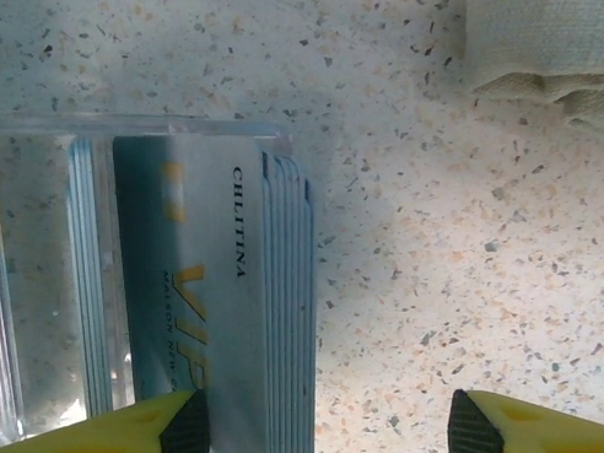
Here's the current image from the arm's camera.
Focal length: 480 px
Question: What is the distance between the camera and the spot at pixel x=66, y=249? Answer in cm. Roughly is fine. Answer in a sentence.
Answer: The spot at pixel x=66, y=249 lies at roughly 15 cm from the camera.

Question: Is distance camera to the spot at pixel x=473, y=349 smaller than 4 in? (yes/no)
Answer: no

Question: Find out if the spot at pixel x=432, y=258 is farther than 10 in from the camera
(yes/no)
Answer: no

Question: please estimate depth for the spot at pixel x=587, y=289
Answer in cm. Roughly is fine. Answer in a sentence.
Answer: Seen from the camera, the spot at pixel x=587, y=289 lies at a depth of 16 cm.

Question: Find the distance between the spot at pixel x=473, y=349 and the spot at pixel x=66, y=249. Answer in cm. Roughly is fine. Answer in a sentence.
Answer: The Euclidean distance from the spot at pixel x=473, y=349 to the spot at pixel x=66, y=249 measures 13 cm.

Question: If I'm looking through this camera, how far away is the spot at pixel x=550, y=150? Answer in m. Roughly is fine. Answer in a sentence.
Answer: The camera is separated from the spot at pixel x=550, y=150 by 0.15 m.

